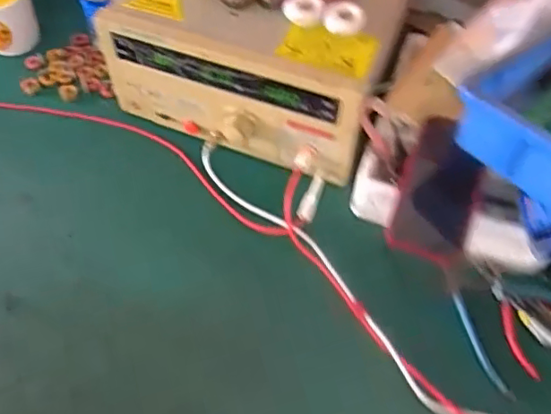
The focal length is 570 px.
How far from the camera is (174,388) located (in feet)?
1.946

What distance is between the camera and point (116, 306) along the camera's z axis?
640 mm

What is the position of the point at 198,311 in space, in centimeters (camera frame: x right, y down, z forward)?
(-8.7, 11.5, 64.0)

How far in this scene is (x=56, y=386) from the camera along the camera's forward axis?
0.595 meters

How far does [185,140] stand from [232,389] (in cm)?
31.6

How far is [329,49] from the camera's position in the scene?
24.07 inches

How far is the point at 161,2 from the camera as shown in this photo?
2.084 feet

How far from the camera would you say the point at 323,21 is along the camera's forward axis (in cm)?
61.0

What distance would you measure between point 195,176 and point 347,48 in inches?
9.38

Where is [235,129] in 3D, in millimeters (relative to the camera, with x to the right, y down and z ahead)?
(-50, -95, 684)

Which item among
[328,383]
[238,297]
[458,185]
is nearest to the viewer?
[328,383]

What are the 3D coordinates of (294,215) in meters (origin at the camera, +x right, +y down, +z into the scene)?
(0.020, 0.009, 0.654)

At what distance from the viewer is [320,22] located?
24.07 inches

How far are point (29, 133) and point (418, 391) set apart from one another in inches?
22.37

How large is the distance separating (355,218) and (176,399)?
0.287 m

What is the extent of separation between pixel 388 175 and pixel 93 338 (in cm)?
37.5

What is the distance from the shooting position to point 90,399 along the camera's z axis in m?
0.587

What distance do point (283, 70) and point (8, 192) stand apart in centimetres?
37.7

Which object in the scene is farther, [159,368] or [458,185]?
[458,185]

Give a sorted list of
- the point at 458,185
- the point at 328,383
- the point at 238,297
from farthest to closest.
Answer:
the point at 458,185 → the point at 238,297 → the point at 328,383

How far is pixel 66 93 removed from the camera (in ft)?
2.541

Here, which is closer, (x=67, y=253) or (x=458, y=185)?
(x=67, y=253)
